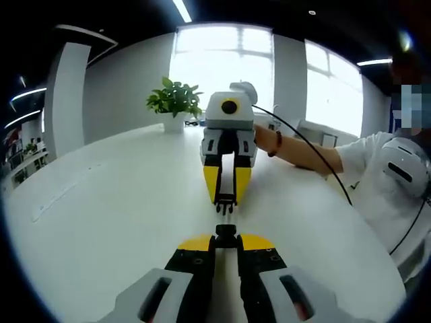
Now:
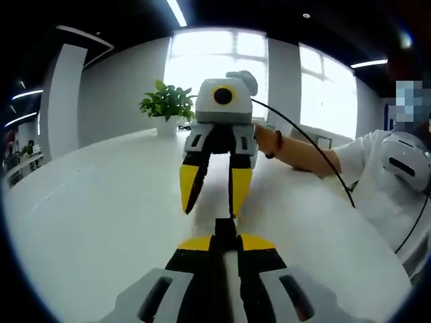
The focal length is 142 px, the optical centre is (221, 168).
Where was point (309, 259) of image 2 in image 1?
[303, 254]
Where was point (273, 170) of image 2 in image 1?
[274, 167]
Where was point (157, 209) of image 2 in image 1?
[166, 204]
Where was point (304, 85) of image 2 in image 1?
[310, 82]
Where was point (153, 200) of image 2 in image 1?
[161, 196]
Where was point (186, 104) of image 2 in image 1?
[193, 101]
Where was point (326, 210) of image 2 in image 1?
[324, 209]
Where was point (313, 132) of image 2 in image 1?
[318, 128]
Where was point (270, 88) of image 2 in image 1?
[276, 84]
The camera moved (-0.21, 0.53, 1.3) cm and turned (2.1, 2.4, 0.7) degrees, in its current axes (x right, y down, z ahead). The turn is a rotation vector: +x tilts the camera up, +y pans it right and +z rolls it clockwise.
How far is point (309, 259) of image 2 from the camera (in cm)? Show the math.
In image 1: (303, 254)
Lens distortion: too large to triangulate
Estimated depth ≈ 9.3 cm
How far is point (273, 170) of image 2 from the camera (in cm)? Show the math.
In image 1: (274, 167)
Lens distortion: small
With the camera's turn undone = (274, 167) rotated by (-2.1, -2.4, -0.7) degrees = (267, 172)
Disparity in x = 267 - 273 = -6 px, too small to triangulate
Estimated depth ≈ 31.1 cm
